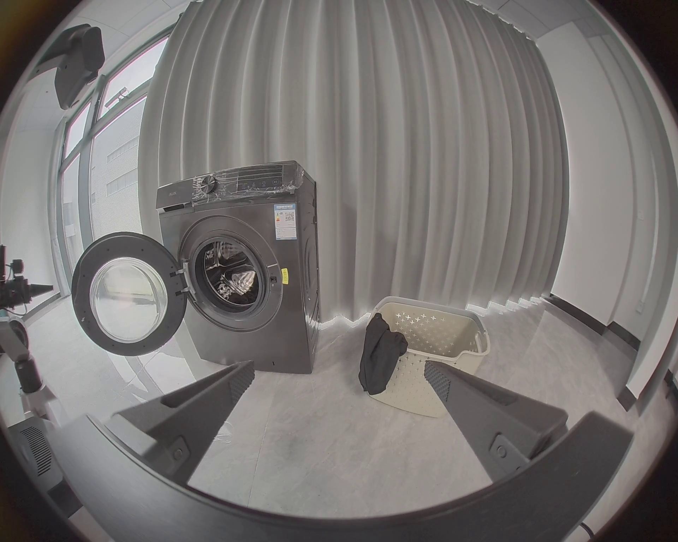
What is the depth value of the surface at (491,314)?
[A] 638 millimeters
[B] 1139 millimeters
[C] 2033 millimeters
B
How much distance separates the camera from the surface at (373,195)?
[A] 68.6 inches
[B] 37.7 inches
B
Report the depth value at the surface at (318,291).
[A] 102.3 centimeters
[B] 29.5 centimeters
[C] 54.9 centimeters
A
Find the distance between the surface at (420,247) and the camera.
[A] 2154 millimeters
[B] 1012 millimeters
B
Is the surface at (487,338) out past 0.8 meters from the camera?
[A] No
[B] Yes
A
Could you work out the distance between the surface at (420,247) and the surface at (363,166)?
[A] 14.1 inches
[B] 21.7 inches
B
